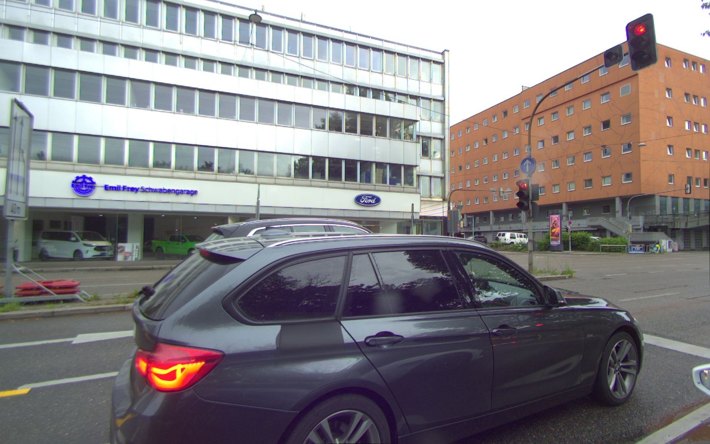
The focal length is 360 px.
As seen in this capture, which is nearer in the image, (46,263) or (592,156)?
(46,263)

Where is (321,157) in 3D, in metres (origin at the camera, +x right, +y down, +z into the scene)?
(-2.70, -4.88, 27.52)

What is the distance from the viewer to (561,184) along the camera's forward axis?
5964 centimetres

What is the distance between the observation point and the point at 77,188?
20469mm

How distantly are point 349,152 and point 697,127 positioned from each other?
194ft

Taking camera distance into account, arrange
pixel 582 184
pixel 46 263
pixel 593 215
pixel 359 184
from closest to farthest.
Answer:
pixel 46 263, pixel 359 184, pixel 593 215, pixel 582 184

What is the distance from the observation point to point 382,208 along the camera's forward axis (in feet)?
91.1

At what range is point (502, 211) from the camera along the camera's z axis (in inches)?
2976

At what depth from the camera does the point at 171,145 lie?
2271 centimetres

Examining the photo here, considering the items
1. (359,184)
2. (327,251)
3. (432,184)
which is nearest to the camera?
(327,251)

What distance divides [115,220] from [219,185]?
17.3 meters

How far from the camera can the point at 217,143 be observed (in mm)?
23459

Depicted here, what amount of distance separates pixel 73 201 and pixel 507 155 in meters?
68.4

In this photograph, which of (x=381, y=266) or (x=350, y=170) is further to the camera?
(x=350, y=170)

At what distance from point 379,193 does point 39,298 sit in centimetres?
2247

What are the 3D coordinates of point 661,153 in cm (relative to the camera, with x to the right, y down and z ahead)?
(4269, -962, 5122)

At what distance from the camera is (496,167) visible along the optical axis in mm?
73208

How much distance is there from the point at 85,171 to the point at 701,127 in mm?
76835

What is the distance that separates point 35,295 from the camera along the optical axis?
6511 millimetres

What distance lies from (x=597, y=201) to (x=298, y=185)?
52487 millimetres

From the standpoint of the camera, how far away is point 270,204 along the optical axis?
80.8 ft

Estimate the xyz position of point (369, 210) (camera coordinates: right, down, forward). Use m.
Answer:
(0.91, -1.03, 27.37)

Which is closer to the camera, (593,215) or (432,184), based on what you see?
(432,184)
